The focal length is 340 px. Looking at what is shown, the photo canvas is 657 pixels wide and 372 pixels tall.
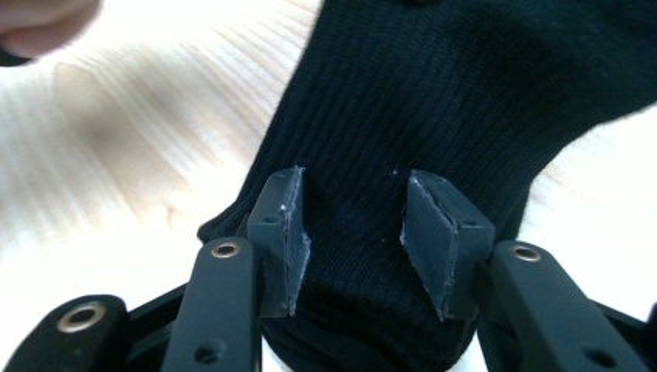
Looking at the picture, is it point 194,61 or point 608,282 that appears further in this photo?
point 194,61

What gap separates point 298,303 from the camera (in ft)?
0.306

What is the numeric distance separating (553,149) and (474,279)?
0.177 feet

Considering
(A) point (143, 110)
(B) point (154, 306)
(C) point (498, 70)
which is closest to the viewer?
(B) point (154, 306)

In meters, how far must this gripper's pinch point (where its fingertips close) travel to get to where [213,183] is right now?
0.060

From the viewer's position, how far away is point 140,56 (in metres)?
0.181

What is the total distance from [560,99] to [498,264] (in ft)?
0.191

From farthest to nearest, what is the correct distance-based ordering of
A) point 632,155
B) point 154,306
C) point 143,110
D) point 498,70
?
point 143,110 → point 632,155 → point 498,70 → point 154,306

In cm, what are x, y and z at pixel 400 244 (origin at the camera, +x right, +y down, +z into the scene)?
(2.1, 1.7, 9.9)

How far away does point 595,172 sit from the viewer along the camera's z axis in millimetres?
124

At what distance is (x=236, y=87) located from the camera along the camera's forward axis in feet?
0.533

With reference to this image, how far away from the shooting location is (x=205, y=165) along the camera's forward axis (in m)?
0.141

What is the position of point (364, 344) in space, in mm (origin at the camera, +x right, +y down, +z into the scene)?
(10, 42, 89)

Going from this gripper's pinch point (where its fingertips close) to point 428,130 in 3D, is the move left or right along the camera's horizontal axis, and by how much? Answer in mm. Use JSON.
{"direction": "right", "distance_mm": 20}

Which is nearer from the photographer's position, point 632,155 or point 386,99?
point 386,99

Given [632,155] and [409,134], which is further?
[632,155]

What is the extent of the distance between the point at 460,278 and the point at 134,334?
64 mm

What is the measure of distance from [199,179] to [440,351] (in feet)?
0.350

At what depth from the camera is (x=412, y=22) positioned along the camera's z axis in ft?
0.310

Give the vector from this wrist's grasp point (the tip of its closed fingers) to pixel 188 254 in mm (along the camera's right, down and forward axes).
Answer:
(-59, 18, 8)

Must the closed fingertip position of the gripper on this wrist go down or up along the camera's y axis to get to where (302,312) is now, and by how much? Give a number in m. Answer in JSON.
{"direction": "down", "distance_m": 0.028}

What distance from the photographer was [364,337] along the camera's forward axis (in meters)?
0.089

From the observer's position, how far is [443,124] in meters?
0.098

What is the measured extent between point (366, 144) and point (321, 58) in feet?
0.094

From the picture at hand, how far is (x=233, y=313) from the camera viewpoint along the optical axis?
52 millimetres

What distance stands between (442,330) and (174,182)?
0.113 meters

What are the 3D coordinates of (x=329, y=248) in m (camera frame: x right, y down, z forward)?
(0.000, 0.018, 0.098)
